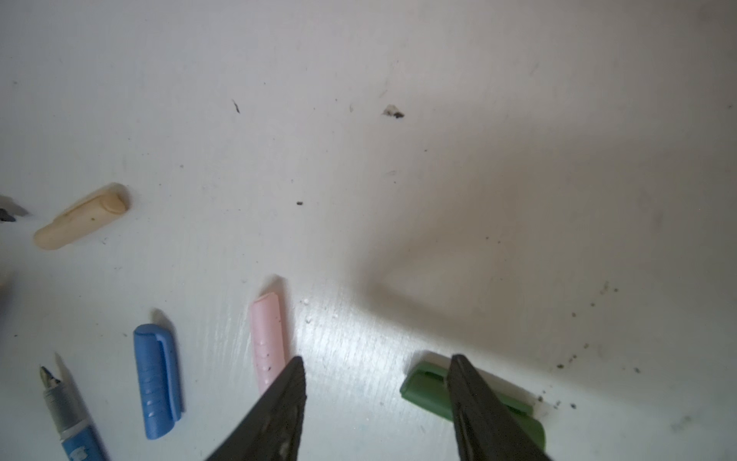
In camera coordinates, the surface at 662,234 has a depth of ten centimetres.
The z-distance from the camera to the surface at 332,92 is twelve centimetres.
The surface at 425,153 is at a depth of eleven centimetres.
